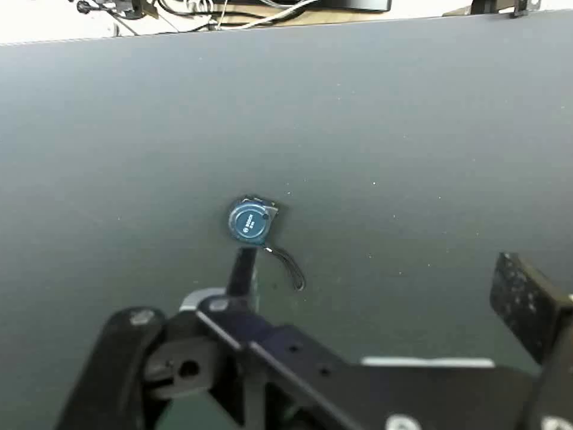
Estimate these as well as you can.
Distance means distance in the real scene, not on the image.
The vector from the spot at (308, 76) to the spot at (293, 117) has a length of 2 inches.
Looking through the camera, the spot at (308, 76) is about 22 inches away.
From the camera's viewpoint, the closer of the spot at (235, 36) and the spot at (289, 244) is the spot at (235, 36).
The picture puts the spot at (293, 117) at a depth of 23 inches.
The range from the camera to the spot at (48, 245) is 24 inches.
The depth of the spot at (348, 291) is 27 inches.
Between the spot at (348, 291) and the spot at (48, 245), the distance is 17 inches.
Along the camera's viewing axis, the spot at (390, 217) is 25 inches out.
